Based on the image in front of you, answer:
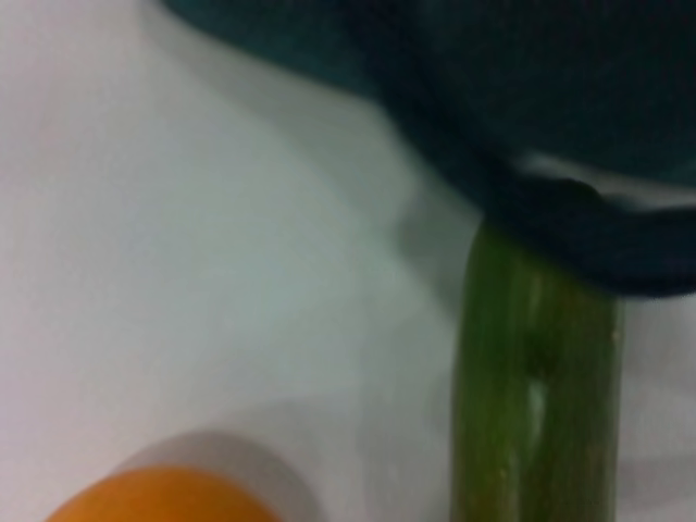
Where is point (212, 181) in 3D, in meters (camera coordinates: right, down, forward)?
(-0.051, -0.029, 0.238)

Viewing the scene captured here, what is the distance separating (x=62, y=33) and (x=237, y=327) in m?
0.126

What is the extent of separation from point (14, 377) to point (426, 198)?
157 mm

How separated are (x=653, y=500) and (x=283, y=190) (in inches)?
6.49

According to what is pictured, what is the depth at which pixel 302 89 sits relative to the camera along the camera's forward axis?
0.242 metres

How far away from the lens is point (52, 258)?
0.236 meters

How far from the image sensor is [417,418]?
229mm

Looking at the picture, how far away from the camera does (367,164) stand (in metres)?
0.238

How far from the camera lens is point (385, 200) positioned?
0.237 m

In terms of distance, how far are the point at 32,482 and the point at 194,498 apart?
0.267 ft

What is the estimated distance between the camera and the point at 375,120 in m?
0.240

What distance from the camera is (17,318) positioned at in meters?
0.233

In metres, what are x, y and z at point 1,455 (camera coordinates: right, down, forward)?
(-0.121, 0.066, 0.228)

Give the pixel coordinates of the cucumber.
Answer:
(535, 390)

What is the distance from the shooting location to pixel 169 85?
241 millimetres
